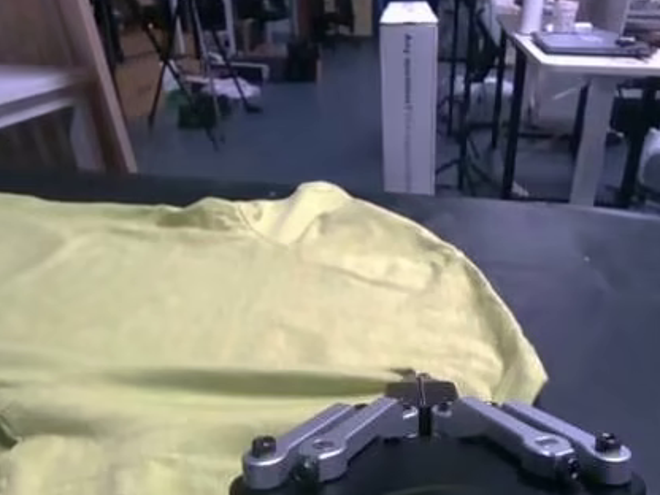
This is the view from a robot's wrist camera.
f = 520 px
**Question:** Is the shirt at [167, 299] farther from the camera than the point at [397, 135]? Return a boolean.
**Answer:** False

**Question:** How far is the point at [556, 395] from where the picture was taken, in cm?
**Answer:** I'd estimate 26.0cm.

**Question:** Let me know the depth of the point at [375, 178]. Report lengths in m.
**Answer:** Maybe 2.828m.

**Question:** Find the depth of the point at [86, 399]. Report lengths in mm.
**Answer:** It's 281mm away.

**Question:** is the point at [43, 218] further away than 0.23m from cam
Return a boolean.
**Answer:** True

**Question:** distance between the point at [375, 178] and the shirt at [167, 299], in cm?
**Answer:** Best guess: 252.7cm.

